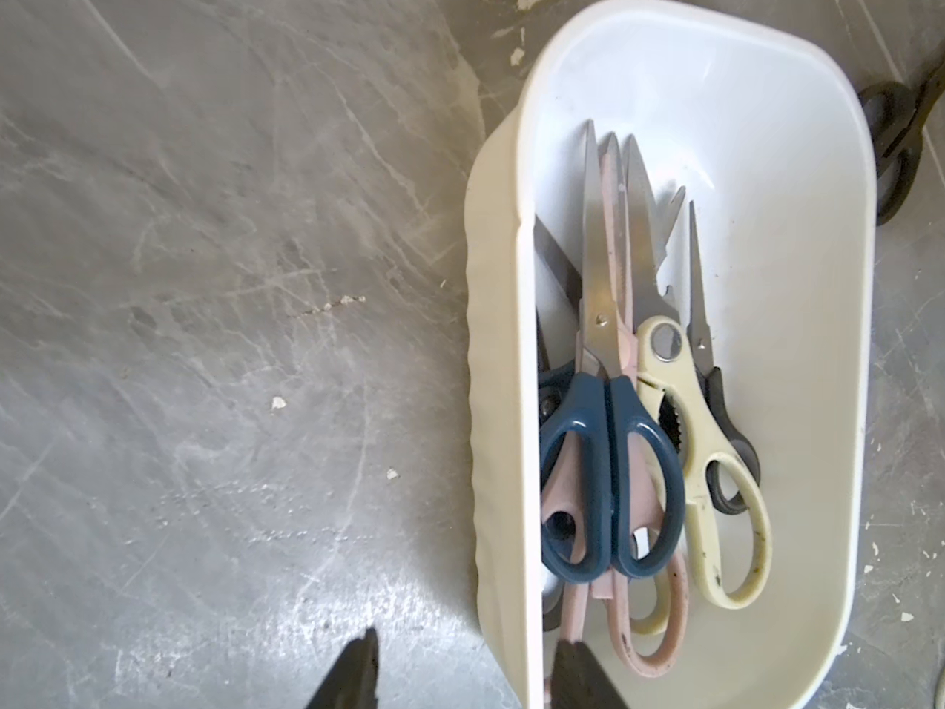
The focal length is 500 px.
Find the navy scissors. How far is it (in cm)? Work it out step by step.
Position in the image: (600, 411)
Opposite edges: (604, 171), (614, 569)
Span in pixels = √((614 - 604)² + (569 - 171)²) = 398 px
Physical span ≈ 14.6 cm
Distance = focal length · physical span / span in pixels = 500 · 14.6 / 398 = 18.3 cm
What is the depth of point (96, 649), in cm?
15.9
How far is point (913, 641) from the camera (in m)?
0.366
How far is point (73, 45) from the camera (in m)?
0.143
